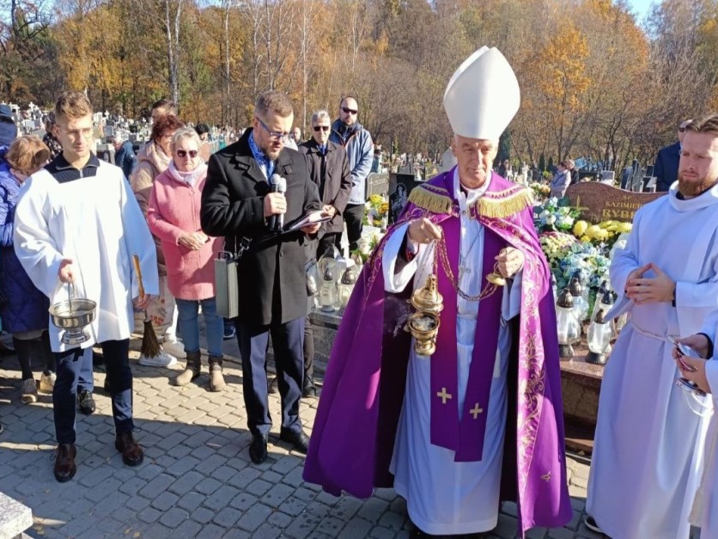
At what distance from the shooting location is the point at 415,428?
301cm

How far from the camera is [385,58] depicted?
147ft

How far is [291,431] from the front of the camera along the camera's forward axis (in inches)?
156

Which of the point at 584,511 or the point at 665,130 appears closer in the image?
the point at 584,511

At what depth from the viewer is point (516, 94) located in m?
2.76

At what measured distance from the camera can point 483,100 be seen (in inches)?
102

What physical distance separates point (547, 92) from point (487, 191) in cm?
3413

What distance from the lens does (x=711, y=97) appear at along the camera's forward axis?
33.8m

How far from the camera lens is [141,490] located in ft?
11.6

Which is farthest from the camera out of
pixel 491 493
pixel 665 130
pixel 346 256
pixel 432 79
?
pixel 432 79

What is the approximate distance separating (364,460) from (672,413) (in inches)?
59.0

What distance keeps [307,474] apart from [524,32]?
55214mm

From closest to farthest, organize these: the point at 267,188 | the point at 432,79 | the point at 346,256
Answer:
the point at 267,188
the point at 346,256
the point at 432,79

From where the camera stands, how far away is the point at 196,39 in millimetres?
40843

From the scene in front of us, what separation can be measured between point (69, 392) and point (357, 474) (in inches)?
74.6

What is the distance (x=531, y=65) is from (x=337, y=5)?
18.3 metres

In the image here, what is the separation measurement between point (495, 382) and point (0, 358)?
4.73 meters

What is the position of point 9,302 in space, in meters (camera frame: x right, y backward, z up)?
(-2.74, -4.44, -0.26)

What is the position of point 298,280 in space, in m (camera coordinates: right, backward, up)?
(-0.39, -3.70, -0.07)

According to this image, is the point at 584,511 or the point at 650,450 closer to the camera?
the point at 650,450

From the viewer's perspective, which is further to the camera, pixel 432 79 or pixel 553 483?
pixel 432 79

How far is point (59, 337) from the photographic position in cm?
339

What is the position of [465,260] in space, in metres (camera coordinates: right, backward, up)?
(0.52, -2.82, 0.04)
